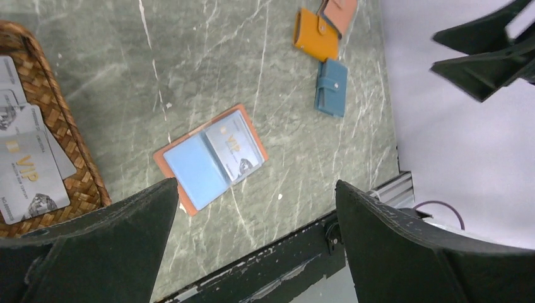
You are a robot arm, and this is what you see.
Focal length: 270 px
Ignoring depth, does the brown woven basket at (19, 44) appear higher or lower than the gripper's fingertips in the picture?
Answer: higher
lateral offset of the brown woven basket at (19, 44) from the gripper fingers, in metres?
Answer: 0.236m to the left
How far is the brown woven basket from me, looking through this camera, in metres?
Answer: 0.262m
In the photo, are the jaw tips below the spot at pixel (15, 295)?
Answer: no
